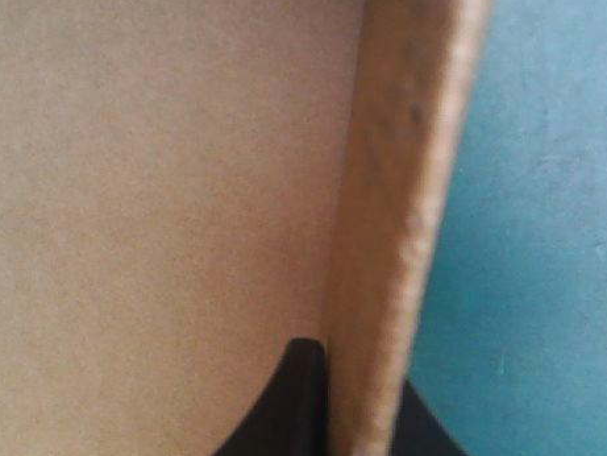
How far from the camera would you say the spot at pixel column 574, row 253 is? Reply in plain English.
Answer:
Looking through the camera, the spot at pixel column 574, row 253 is about 0.167 meters away.
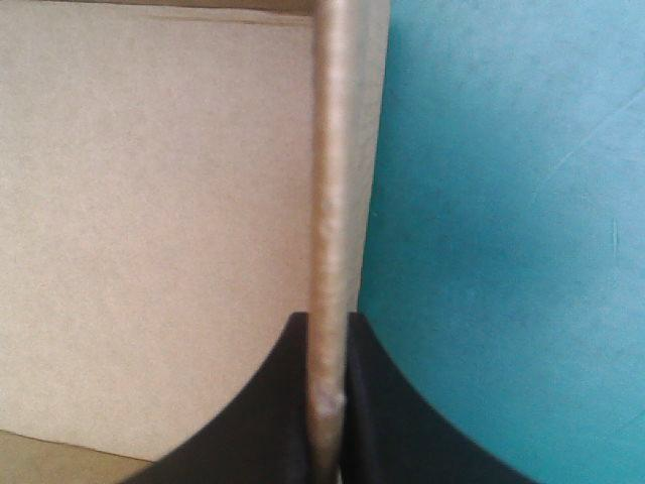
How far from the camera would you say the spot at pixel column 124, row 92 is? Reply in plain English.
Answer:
Looking through the camera, the spot at pixel column 124, row 92 is about 0.178 meters away.
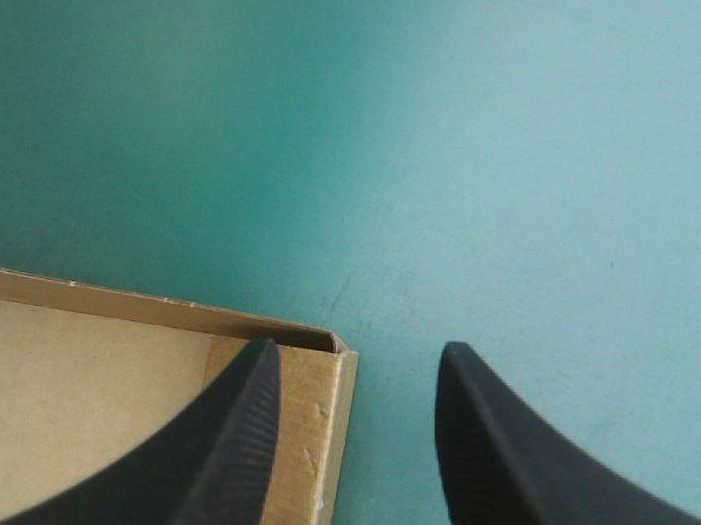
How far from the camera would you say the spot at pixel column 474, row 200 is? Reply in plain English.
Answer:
Looking through the camera, the spot at pixel column 474, row 200 is about 0.377 meters away.
